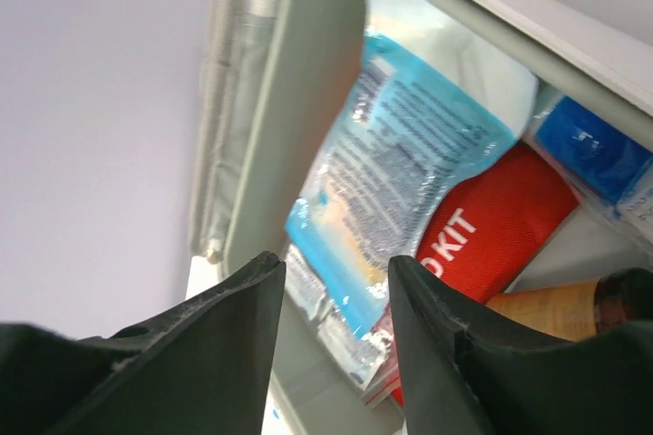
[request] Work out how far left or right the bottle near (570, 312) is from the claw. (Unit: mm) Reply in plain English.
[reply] In the left-right direction, the bottle near (570, 312) is displaced from the claw by 85 mm to the right.
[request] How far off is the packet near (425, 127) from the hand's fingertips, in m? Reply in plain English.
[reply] The packet near (425, 127) lies roughly 0.070 m from the fingertips.
